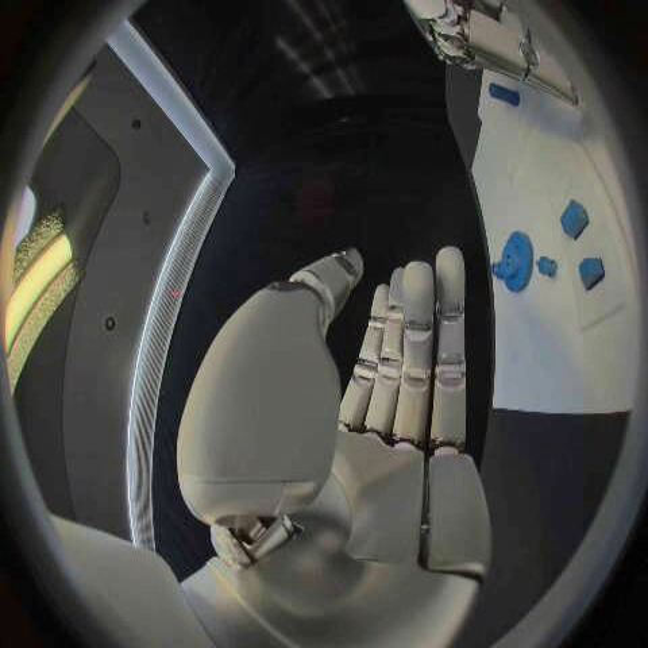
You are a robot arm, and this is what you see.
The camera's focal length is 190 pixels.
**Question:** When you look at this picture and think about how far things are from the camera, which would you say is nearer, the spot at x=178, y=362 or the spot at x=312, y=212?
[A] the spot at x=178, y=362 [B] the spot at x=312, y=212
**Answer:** B

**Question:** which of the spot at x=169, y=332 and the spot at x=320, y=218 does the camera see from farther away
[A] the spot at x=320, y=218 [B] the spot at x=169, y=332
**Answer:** B

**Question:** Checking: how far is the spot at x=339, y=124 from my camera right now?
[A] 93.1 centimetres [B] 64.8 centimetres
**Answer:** A

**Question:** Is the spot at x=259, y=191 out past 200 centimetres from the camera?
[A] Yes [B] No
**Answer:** B

